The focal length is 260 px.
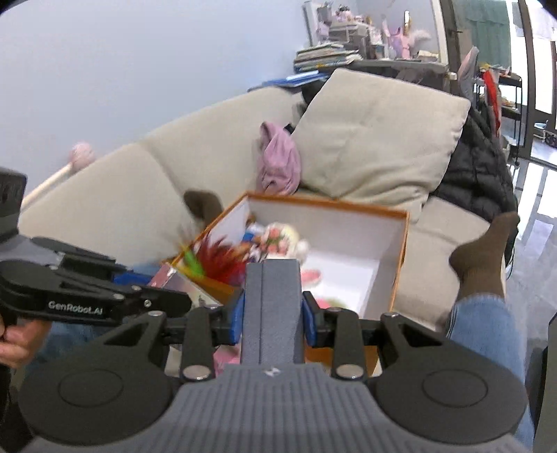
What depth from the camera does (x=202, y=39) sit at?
28.20 inches

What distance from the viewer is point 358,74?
0.660 m

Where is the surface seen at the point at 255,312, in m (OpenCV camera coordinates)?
(-0.010, 0.036, 0.119)

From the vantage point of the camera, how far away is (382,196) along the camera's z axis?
1.746 ft

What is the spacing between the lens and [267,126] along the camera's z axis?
0.673m

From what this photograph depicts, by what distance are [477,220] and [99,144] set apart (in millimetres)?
990

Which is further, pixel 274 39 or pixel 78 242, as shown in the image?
pixel 274 39

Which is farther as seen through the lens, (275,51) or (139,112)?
(275,51)

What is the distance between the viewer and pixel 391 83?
58.9 cm

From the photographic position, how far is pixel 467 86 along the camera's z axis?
1031mm

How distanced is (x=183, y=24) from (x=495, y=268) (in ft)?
3.593

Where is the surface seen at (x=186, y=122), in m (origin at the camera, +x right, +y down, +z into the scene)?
(-0.241, -0.304, 0.628)

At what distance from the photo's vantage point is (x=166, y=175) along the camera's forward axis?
22.08 inches

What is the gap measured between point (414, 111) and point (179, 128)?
0.605m

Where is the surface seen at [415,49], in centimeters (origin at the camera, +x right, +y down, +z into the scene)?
(115.9, -153.1, 149.9)

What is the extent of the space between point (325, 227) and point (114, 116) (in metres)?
0.647

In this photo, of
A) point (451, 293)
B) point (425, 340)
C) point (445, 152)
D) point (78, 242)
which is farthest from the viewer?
point (445, 152)

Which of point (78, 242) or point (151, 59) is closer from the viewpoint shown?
point (78, 242)

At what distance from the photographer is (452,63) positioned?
1.454 metres

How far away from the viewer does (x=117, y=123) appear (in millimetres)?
596

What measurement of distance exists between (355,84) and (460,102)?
12.35 inches

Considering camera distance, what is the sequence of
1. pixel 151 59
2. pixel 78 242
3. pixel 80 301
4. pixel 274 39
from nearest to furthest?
1. pixel 80 301
2. pixel 78 242
3. pixel 151 59
4. pixel 274 39

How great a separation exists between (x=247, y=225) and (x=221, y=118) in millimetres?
375
